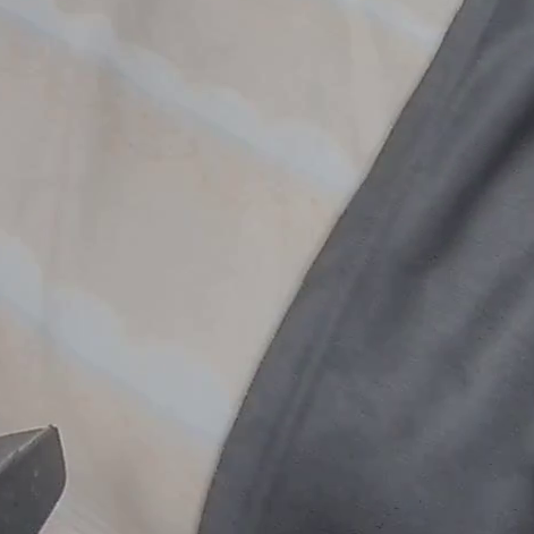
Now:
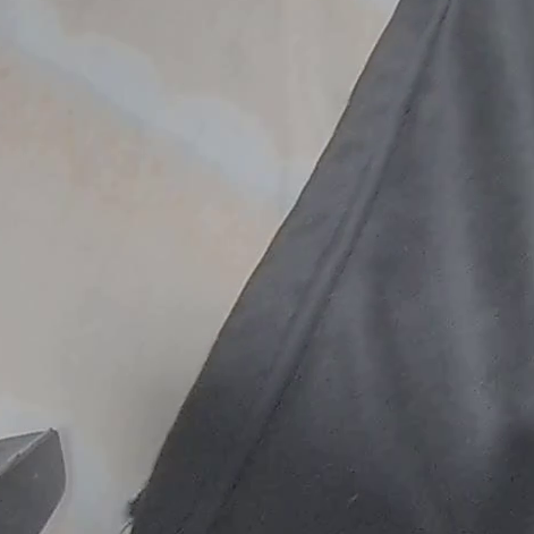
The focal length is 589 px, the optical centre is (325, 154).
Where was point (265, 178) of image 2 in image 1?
[344, 180]
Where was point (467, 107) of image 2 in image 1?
[503, 118]
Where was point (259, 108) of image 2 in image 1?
[336, 131]
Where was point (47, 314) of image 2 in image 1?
[183, 279]
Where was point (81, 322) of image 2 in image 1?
[208, 284]
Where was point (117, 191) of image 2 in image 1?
[232, 193]
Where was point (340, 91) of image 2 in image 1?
[400, 115]
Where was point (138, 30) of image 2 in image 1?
[241, 81]
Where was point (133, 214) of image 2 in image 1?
[245, 209]
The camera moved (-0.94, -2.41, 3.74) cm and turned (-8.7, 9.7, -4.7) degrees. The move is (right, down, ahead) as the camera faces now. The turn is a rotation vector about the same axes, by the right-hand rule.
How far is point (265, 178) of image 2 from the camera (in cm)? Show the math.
Same point in image 1: (344, 180)
Lens distortion: small
Without the rotation = (344, 180) rotated by (8.7, -9.7, 4.7) degrees = (245, 87)
Disparity in y = 87 − 178 = -91 px
Pixels from centre = 87 − 154 = -67 px
Depth = (focal length × move down − pixels from centre × move ahead) / disparity = (589 × (-2.41) − (-67) × 3.74) / (-91) = (-1419.49 − (-250.58)) / (-91) = -1168.91 / (-91) = 12.8 cm
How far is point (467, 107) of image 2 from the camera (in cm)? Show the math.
Same point in image 1: (503, 118)
Lens distortion: small
Without the rotation = (503, 118) rotated by (8.7, -9.7, 4.7) degrees = (407, 40)
Disparity in y = 40 − 107 = -67 px
Pixels from centre = 40 − 154 = -114 px
Depth = (focal length × move down − pixels from centre × move ahead) / disparity = (589 × (-2.41) − (-114) × 3.74) / (-67) = (-1419.49 − (-426.36)) / (-67) = -993.13 / (-67) = 14.8 cm
